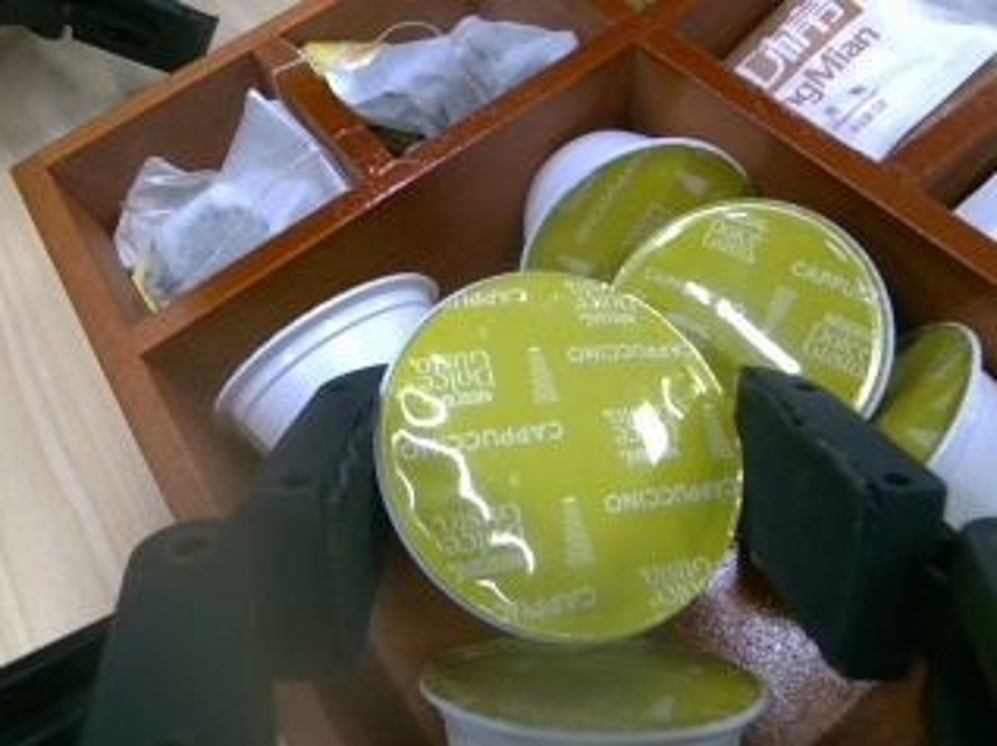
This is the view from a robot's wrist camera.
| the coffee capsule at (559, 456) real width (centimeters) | 4.8 |
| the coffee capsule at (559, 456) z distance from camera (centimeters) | 8.6 |
